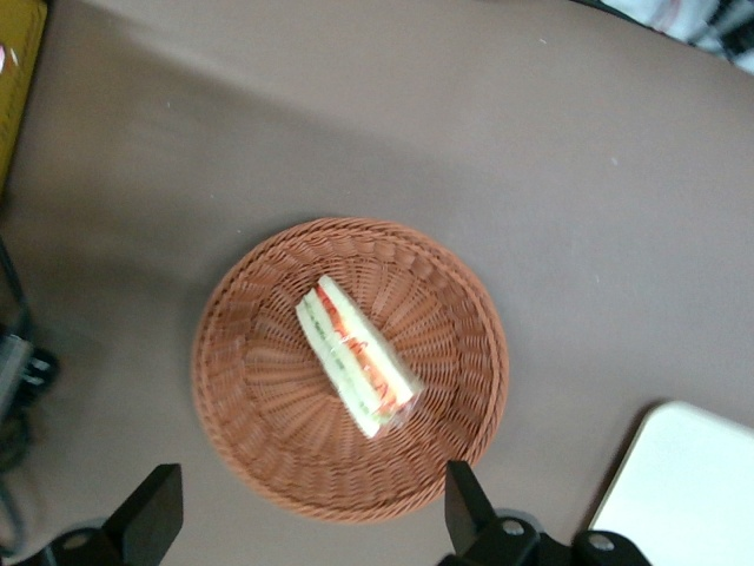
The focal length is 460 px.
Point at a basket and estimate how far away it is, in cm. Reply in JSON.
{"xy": [272, 438], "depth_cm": 46.6}
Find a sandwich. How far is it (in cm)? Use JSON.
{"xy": [356, 357], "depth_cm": 37.3}
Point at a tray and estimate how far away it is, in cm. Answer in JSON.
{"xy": [695, 497], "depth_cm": 50.8}
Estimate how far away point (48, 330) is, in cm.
46.4
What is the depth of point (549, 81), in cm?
45.0
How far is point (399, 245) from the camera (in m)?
0.413
